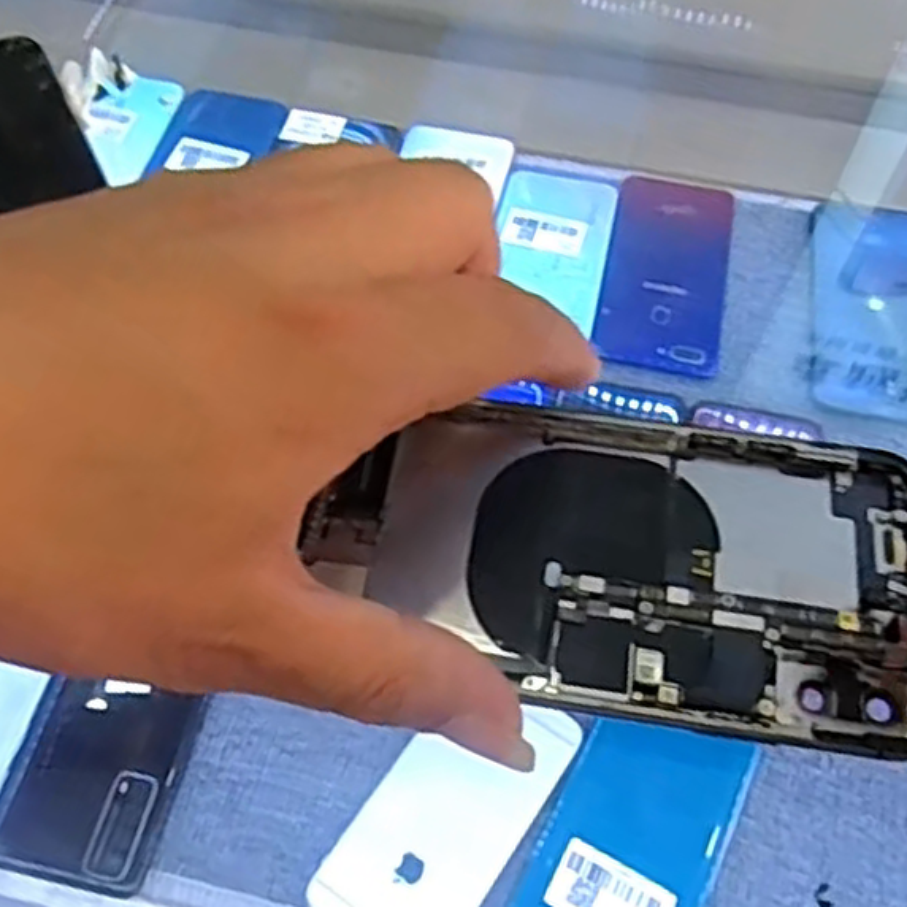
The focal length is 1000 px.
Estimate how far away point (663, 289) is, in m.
0.61
